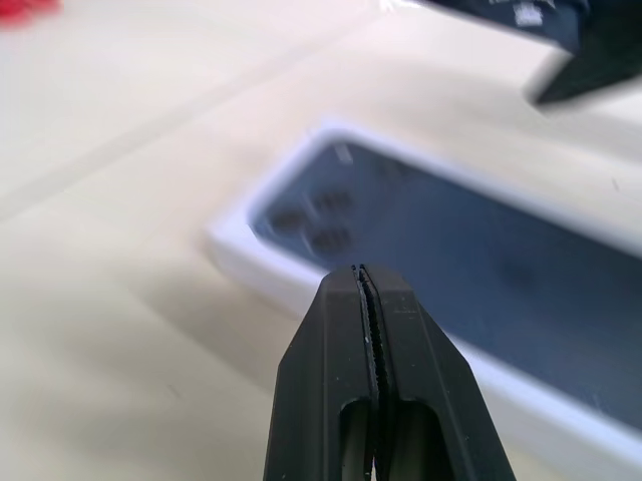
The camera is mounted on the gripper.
The range from the camera to the point at column 369, row 396 is 5.8 cm.
Of the point at column 392, row 315 and the point at column 317, row 250, the one nearer the lens is the point at column 392, row 315.
Of the point at column 282, row 268 and the point at column 354, row 331, the one nearer the lens is the point at column 354, row 331.
Measured in 3D, the distance from the point at column 317, row 250 to the point at column 369, row 396 is 7.2 cm.
Taking depth into account, the point at column 354, row 331 and the point at column 414, row 299 are 1.4 cm apart.
The distance separating the point at column 392, row 315 and the point at column 282, row 268 is roughly 5.8 cm.
From the lens, the point at column 332, row 292 is about 7.7 cm away.
